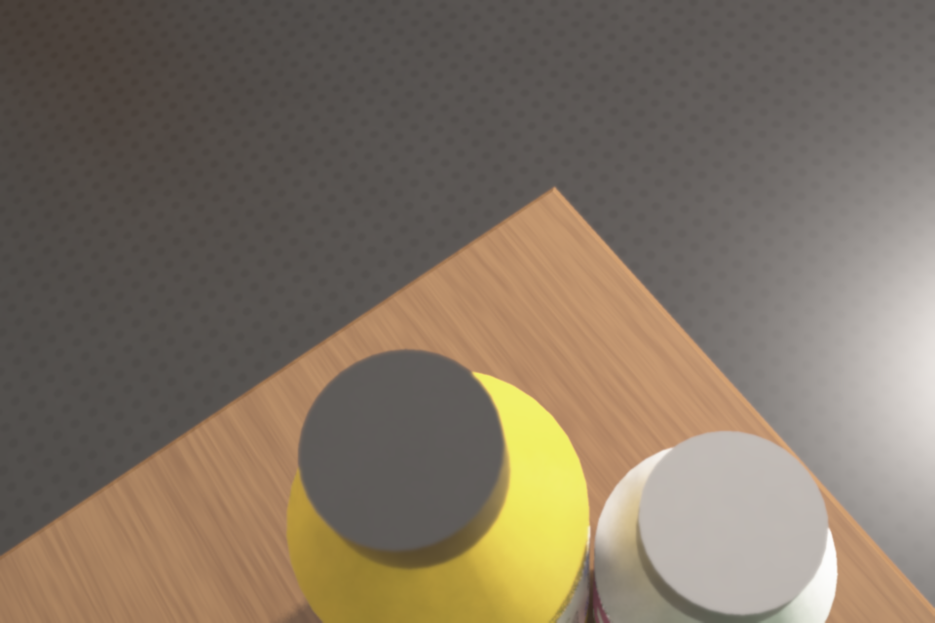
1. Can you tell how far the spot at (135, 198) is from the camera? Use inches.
46.9
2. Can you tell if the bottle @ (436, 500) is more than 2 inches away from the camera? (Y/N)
Y
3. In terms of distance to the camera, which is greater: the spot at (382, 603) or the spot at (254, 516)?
spot at (254, 516)
